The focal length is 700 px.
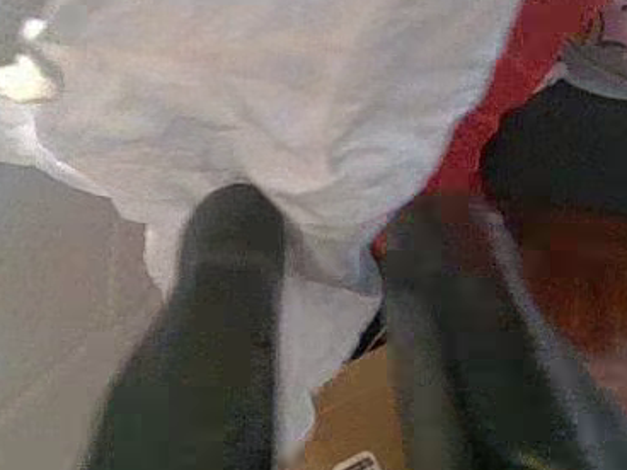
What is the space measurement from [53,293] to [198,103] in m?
0.141

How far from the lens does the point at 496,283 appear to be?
7.3cm

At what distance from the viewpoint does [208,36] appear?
0.089 m

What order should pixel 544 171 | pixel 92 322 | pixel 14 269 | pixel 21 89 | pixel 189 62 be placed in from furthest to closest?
pixel 544 171
pixel 92 322
pixel 14 269
pixel 21 89
pixel 189 62

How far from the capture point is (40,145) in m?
0.118

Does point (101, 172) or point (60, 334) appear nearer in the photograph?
point (101, 172)

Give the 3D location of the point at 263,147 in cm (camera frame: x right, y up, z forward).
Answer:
(-0.7, 1.1, 8.8)

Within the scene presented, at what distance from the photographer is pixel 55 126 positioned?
0.111 metres

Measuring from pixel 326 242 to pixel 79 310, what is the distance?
16.1 centimetres

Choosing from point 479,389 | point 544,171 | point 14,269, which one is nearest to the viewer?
point 479,389

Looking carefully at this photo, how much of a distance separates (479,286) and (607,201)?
90.6 cm

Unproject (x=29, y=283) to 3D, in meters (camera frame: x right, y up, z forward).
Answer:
(-0.083, -0.014, 0.199)

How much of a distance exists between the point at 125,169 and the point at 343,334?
0.146 ft

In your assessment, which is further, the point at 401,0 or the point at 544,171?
the point at 544,171

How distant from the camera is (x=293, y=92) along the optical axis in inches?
3.28

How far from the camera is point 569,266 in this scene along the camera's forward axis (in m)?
0.885

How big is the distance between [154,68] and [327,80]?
28mm

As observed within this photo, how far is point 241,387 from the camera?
0.209ft

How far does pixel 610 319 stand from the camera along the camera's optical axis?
86.5cm

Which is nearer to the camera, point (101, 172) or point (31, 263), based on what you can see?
point (101, 172)

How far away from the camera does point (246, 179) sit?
91mm

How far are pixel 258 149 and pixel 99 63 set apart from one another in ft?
0.100

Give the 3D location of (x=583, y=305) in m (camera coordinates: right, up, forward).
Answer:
(0.331, -0.086, 0.869)
